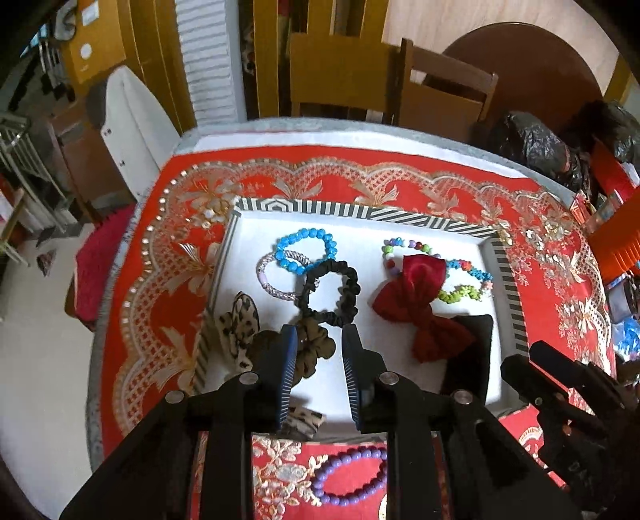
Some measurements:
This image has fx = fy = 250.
Going by the photo, to move the tray at (x=361, y=228) to where the red cloth at (x=114, y=228) is, would you go right or left? Answer in JSON.
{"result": "left"}
With respect to the camera, is the red bow at (x=403, y=300) moved farther or closer when it's brought to the red cloth at (x=114, y=228)? Answer in JSON.
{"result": "farther"}
Does the black scrunchie at (x=330, y=266) measure wider than 5 inches? Answer in JSON.
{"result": false}
In relation to the red cloth at (x=114, y=228), is the red bow at (x=403, y=300) right or left in the image? Answer in JSON.
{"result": "right"}
Which direction, right or left, gets the black scrunchie at (x=330, y=266) over to the red cloth at (x=114, y=228)? Answer in JSON.
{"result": "left"}
